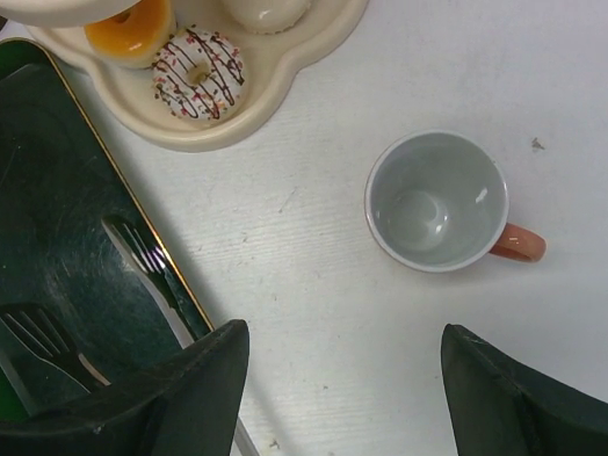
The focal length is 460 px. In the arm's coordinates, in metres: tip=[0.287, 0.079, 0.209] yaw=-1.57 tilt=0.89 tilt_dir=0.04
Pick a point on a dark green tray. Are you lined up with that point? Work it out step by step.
Dark green tray: pixel (51, 178)
Spot straight below the gripper: (358, 305)
Gap right in the image ~ -0.247 m
Gap up in the image ~ 0.099 m
Image right, in the arm's axes = (cos(yaw), sin(yaw)) = (cos(-1.57), sin(-1.57)) = (0.001, -1.000)
Image up, in the arm's axes = (-sin(yaw), cos(yaw)) = (1.000, 0.001)
Move = gap right * image right + gap up * image up = -0.247 * (0.001, -1.000) + 0.099 * (1.000, 0.001) = (0.099, 0.247) m
Goal = tip + move = (0.287, 0.079) + (0.099, 0.247) = (0.386, 0.326) m
Distance to move = sqrt(0.099**2 + 0.247**2) = 0.266 m
Lined up (within 0.02 m)? 0.266 >= 0.02, so no
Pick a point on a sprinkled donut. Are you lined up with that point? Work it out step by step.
Sprinkled donut: pixel (201, 84)
Spot straight below the gripper: (358, 305)
Gap right in the image ~ -0.115 m
Gap up in the image ~ 0.161 m
Image right, in the arm's axes = (cos(yaw), sin(yaw)) = (cos(-1.57), sin(-1.57)) = (0.001, -1.000)
Image up, in the arm's axes = (-sin(yaw), cos(yaw)) = (1.000, 0.001)
Move = gap right * image right + gap up * image up = -0.115 * (0.001, -1.000) + 0.161 * (1.000, 0.001) = (0.161, 0.115) m
Goal = tip + move = (0.287, 0.079) + (0.161, 0.115) = (0.448, 0.194) m
Distance to move = sqrt(0.161**2 + 0.115**2) = 0.198 m
Lined up (within 0.02 m)? 0.198 >= 0.02, so no
